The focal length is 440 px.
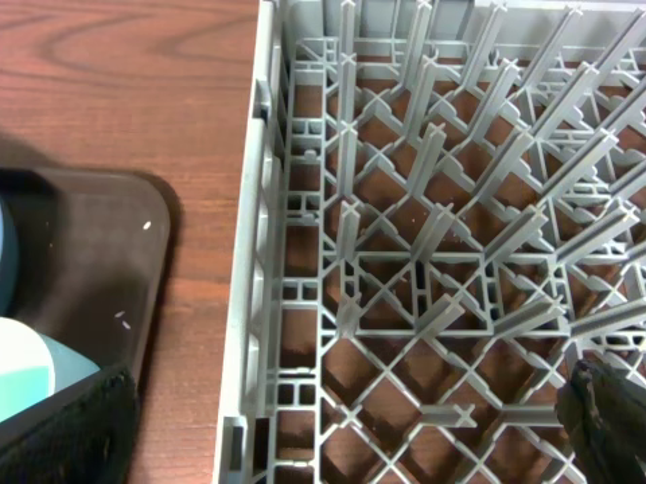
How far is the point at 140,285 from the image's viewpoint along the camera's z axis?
0.32m

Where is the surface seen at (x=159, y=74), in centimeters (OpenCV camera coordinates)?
(-14.4, -14.8, 39.0)

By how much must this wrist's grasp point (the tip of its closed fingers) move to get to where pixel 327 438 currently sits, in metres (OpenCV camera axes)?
(-0.001, 0.091, 0.184)

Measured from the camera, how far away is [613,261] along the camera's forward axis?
12.05 inches

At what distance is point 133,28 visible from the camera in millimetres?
410

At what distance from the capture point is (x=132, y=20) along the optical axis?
413 millimetres

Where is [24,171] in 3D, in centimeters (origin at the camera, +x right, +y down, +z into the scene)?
(-22.3, -5.3, 33.5)

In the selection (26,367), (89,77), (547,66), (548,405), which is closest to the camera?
(26,367)

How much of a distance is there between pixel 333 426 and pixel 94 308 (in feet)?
0.60

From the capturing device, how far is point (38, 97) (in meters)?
0.38

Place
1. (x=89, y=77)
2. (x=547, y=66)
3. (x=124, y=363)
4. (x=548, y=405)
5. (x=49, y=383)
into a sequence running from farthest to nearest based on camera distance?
1. (x=89, y=77)
2. (x=547, y=66)
3. (x=124, y=363)
4. (x=548, y=405)
5. (x=49, y=383)

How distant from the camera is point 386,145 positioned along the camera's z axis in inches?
13.22

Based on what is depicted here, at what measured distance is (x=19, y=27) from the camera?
16.15 inches

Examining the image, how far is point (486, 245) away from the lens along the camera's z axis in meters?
0.32

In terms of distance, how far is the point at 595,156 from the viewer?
0.27 m

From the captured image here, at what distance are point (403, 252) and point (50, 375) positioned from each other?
0.721 feet

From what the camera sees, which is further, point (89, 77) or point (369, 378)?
point (89, 77)

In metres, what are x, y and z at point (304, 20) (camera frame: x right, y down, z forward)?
(-0.015, -0.187, 0.368)

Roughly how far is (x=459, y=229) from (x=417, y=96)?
0.10 m

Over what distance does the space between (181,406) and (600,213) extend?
1.085 ft

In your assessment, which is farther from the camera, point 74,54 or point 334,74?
point 74,54

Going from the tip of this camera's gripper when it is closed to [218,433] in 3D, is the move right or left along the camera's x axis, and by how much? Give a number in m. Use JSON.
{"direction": "left", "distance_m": 0.049}

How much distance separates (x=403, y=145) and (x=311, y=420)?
0.711 ft

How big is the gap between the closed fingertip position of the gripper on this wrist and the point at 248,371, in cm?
13.2

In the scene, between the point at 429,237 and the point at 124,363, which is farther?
the point at 124,363

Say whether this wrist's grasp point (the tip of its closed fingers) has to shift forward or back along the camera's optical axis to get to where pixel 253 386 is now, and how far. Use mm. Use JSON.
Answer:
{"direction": "forward", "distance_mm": 127}

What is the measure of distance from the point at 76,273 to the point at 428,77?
282mm
